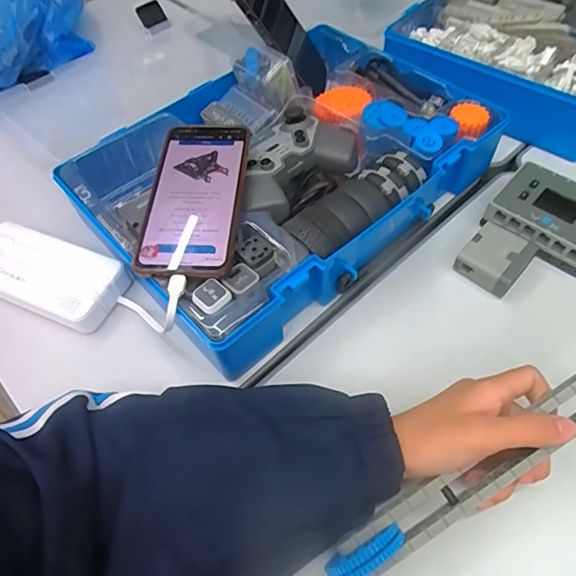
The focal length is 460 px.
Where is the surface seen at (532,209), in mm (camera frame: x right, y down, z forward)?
(222, -71, 420)

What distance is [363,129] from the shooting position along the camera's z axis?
1.465 feet

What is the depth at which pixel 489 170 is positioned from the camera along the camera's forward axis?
496mm

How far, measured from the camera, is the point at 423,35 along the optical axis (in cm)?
56.0

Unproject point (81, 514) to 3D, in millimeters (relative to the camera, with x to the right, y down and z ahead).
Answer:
(-124, 136, 278)

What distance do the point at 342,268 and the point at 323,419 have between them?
137 mm

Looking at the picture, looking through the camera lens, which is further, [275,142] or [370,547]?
[275,142]

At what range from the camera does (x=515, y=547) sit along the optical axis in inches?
11.95

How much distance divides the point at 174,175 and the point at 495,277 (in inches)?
11.26

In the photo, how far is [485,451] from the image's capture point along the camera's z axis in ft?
0.90

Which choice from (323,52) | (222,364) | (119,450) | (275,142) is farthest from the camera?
(323,52)

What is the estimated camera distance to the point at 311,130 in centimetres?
45.0

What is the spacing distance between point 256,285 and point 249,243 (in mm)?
38

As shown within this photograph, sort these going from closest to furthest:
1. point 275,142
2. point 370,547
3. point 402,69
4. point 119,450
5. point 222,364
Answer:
point 370,547, point 119,450, point 222,364, point 275,142, point 402,69

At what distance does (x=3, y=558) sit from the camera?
23.6cm

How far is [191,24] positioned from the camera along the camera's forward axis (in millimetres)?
676

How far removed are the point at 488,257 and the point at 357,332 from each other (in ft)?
0.43

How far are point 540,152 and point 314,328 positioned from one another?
329 mm

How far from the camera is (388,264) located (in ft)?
1.43

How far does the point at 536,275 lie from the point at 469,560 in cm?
24.5

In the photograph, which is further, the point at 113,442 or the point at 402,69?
the point at 402,69

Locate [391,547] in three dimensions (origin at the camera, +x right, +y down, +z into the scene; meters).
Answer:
(0.060, 0.150, 0.268)

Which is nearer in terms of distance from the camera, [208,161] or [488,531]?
[488,531]
